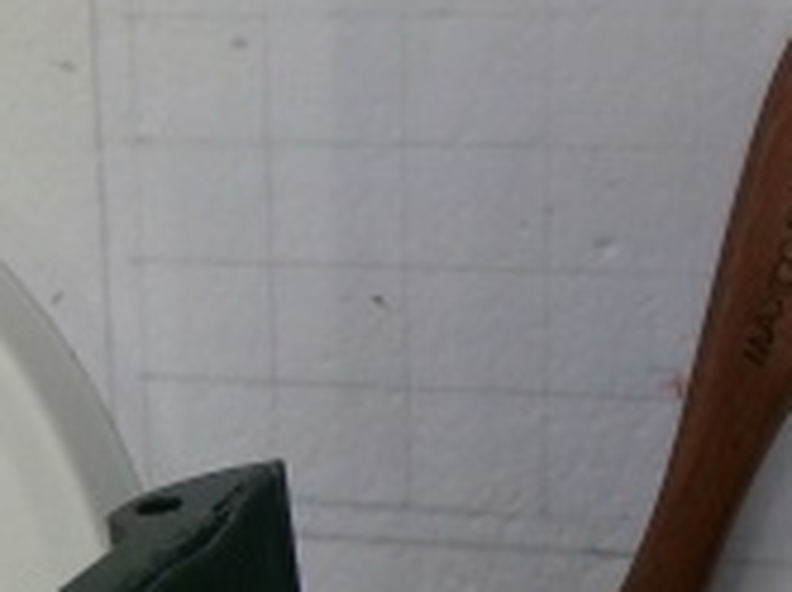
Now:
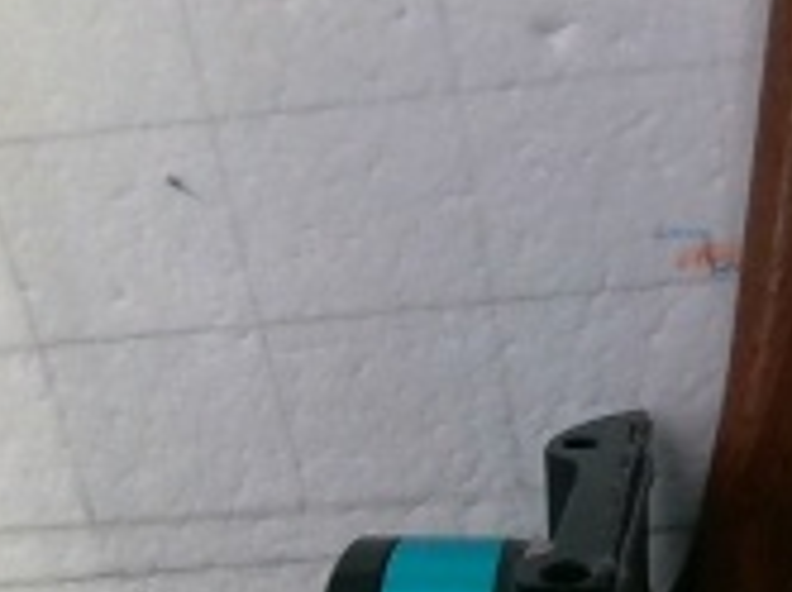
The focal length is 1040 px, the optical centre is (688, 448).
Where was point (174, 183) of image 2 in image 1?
[376, 299]
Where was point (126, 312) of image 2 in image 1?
[330, 370]
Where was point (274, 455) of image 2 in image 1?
[396, 470]
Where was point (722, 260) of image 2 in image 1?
[683, 388]
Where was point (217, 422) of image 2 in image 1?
[366, 444]
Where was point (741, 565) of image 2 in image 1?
[665, 569]
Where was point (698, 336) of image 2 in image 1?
[665, 433]
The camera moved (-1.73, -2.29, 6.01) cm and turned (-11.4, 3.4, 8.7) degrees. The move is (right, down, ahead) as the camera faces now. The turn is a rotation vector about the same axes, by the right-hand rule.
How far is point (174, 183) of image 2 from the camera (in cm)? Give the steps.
Match in image 1: (376, 299)
Lens distortion: small
Without the rotation = (376, 299) rotated by (11.4, -3.4, -8.7) degrees = (254, 132)
Parallax in x = 254 - 174 = 80 px
Pixels from centre = 254 - 688 = -434 px
Depth = (focal length * move right - pixels from centre * move ahead) / parallax = (1040 * (-1.73) - (-434) * 6.01) / 80 = (-1799.2 - (-2608.34)) / 80 = 809.14 / 80 = 10.1 cm
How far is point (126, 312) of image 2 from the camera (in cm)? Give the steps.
Match in image 1: (330, 370)
Lens distortion: small
Without the rotation = (330, 370) rotated by (11.4, -3.4, -8.7) degrees = (223, 216)
Parallax in x = 223 - 126 = 97 px
Pixels from centre = 223 - 688 = -465 px
Depth = (focal length * move right - pixels from centre * move ahead) / parallax = (1040 * (-1.73) - (-465) * 6.01) / 97 = (-1799.2 - (-2794.65)) / 97 = 995.45 / 97 = 10.3 cm
